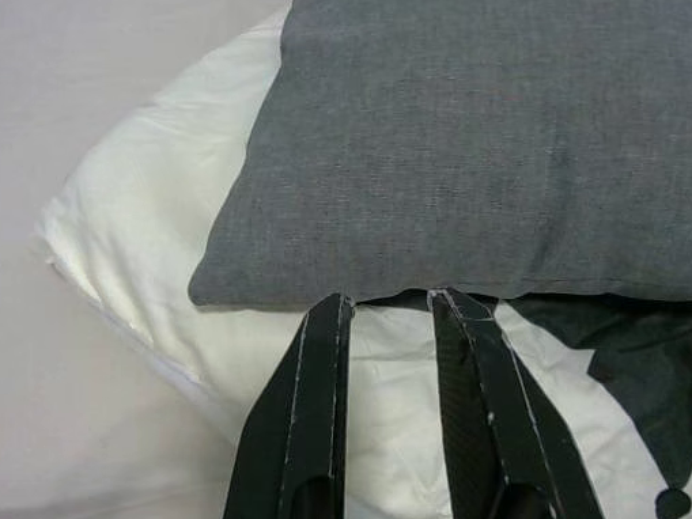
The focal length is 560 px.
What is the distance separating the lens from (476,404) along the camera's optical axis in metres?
0.081

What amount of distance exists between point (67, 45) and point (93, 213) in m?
0.267

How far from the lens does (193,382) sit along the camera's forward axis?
0.942ft

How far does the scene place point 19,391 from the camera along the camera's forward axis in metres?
0.338

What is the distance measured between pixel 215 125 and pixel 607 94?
21.7 centimetres

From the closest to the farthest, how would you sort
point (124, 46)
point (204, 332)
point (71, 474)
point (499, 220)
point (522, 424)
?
1. point (522, 424)
2. point (499, 220)
3. point (204, 332)
4. point (71, 474)
5. point (124, 46)

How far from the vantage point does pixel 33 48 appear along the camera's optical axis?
490 millimetres

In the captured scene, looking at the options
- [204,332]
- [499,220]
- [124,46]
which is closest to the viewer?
[499,220]

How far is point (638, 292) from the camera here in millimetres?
247

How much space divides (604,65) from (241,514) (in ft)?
0.753

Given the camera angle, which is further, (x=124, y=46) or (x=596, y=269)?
(x=124, y=46)

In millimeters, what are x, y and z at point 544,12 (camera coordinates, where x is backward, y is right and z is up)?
(-242, 87, 109)

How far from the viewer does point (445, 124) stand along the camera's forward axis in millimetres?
228

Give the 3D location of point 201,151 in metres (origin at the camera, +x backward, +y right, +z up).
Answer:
(-0.326, -0.084, 0.063)

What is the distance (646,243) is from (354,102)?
0.439 ft

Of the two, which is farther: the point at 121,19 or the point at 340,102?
the point at 121,19

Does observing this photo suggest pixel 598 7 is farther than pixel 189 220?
No

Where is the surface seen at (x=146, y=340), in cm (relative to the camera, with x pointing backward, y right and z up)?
(-29.0, -10.3, -4.2)

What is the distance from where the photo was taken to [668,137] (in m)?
0.215

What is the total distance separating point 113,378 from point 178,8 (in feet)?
1.107

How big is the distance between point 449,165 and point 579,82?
6.4 cm

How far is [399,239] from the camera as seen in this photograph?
0.749 ft

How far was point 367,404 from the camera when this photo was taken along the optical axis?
26.4 cm
